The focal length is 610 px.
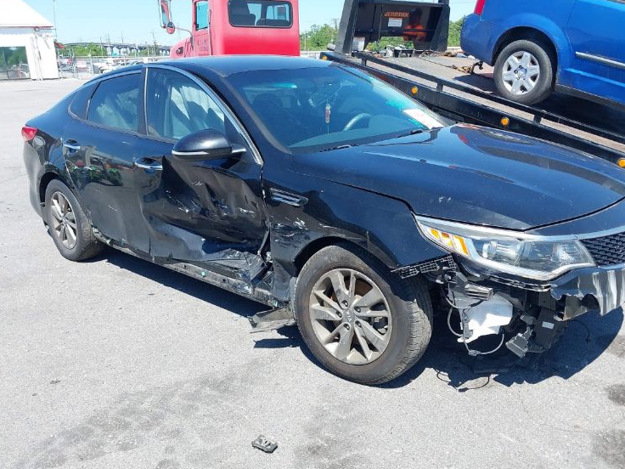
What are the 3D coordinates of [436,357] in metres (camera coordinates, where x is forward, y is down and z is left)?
(3.61, 0.73, -0.74)

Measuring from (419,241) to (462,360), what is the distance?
3.46ft

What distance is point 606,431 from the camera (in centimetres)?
291

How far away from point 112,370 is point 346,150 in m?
1.91

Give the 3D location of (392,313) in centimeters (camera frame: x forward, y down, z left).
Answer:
(309, 40, -41)

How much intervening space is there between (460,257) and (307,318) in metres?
1.04

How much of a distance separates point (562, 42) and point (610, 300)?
14.8 ft

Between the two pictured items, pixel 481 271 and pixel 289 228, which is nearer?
pixel 481 271

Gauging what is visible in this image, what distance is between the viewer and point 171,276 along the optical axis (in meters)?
5.13

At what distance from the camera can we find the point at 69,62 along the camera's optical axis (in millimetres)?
49004

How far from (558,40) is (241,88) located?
13.8 feet

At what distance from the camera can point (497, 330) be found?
2.92 meters

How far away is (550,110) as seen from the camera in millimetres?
7255

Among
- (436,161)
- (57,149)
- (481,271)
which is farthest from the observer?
(57,149)

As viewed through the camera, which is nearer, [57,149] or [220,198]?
[220,198]

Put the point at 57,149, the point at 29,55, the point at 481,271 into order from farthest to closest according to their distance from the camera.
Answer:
the point at 29,55
the point at 57,149
the point at 481,271

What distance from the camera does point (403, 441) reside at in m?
2.90

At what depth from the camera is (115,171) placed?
14.7 ft

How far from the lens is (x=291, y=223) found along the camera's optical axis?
134 inches

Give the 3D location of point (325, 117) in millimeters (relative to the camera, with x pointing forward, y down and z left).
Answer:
(3926, -750, -85)

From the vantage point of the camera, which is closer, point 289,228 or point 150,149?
point 289,228

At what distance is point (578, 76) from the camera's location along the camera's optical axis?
21.1ft

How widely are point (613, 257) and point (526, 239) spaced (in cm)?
52
